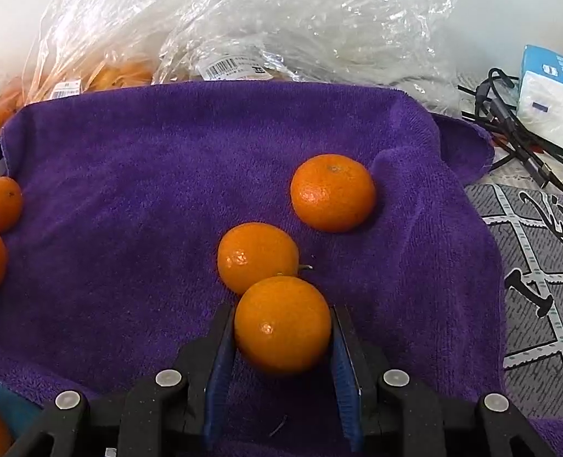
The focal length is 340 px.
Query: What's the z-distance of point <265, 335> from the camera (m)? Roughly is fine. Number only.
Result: 0.10
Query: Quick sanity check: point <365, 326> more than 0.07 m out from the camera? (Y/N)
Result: Y.
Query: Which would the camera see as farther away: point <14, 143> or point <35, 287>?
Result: point <14, 143>
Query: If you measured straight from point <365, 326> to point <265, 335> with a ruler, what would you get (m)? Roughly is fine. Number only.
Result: 0.05
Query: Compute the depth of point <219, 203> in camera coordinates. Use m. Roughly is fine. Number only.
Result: 0.18
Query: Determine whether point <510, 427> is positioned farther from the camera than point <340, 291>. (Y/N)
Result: N.
